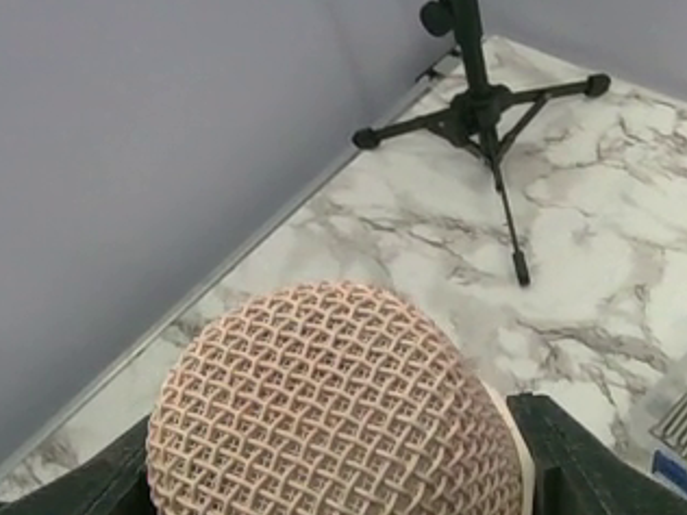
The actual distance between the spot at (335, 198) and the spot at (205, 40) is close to 148 millimetres.
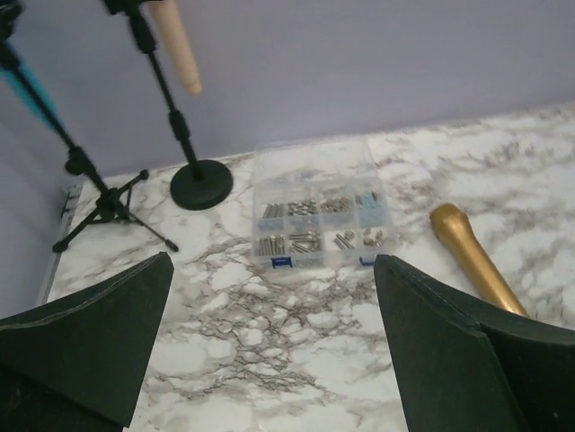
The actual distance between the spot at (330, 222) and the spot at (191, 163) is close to 243 millimetres.
